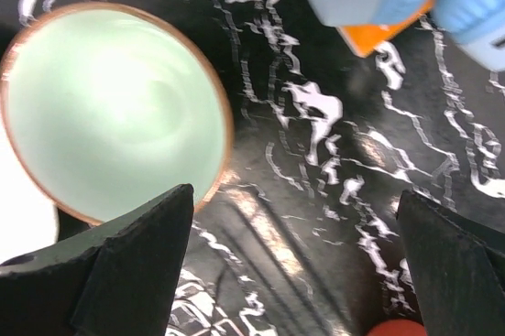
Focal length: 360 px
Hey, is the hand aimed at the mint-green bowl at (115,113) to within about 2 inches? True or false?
false
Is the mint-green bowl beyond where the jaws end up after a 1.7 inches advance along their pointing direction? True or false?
true
